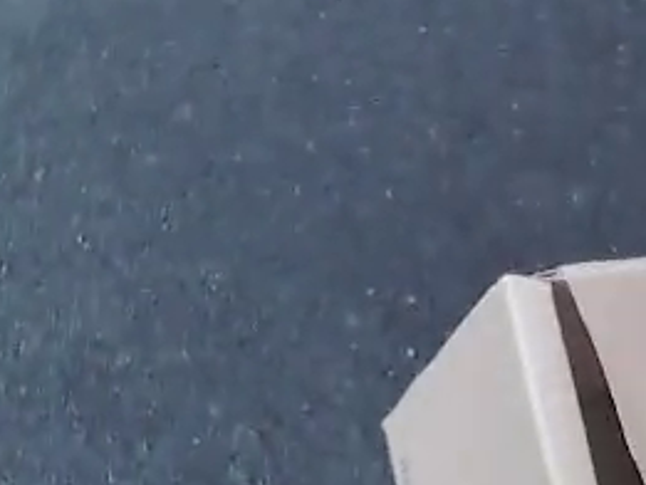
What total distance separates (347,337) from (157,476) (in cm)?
4.5

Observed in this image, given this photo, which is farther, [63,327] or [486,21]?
[486,21]

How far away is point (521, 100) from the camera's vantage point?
28.1cm

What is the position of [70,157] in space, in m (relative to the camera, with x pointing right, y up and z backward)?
(-0.050, 0.017, -0.262)

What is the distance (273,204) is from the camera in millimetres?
265

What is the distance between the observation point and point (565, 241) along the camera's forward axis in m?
0.271

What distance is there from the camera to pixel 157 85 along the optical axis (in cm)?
27.0

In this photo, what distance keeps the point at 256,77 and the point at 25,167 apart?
50 millimetres

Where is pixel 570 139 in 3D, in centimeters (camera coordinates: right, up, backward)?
(5.1, 2.2, -27.9)

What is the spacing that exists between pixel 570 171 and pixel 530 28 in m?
0.034

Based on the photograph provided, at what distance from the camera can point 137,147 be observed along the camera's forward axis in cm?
26.5

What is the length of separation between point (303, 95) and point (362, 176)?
0.82 inches

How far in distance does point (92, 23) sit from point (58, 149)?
0.029m

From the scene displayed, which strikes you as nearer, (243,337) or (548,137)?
(243,337)

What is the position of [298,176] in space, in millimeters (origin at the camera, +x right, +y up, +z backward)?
(-5, 13, -268)

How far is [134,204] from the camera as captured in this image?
0.261m

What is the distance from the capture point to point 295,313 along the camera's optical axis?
258 millimetres

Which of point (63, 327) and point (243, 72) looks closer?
point (63, 327)

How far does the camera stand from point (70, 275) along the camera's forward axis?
0.254 m

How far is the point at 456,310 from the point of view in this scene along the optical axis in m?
0.264
